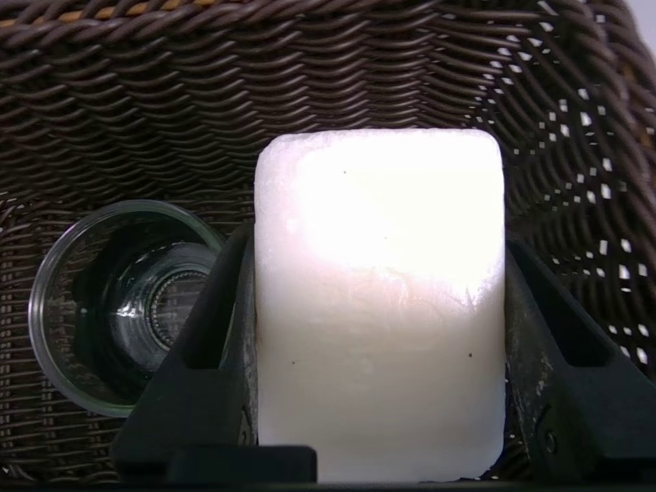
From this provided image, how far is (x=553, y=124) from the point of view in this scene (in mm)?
138

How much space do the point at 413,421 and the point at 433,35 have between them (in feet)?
0.41

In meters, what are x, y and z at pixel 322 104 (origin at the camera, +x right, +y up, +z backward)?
(-0.002, 0.056, -0.176)

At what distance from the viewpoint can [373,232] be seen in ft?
0.44

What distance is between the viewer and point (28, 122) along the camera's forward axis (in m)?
0.17

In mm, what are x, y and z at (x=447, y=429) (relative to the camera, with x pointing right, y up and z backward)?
(37, -56, -134)

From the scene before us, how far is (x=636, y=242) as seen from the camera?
0.11 meters

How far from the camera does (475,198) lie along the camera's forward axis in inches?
5.31

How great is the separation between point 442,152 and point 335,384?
3.12 inches

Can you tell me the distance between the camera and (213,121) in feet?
0.58

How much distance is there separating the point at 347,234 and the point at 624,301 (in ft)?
0.26

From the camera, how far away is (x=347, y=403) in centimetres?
13.6

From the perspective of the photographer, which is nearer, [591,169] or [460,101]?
[591,169]

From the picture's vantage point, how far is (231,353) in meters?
0.11

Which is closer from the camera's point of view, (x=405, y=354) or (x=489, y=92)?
(x=405, y=354)

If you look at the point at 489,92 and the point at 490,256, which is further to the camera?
the point at 489,92

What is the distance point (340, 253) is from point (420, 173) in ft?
0.11

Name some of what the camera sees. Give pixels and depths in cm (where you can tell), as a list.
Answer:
- clear glass cup (120, 308)
- white sponge-like block (380, 294): 13.5 cm
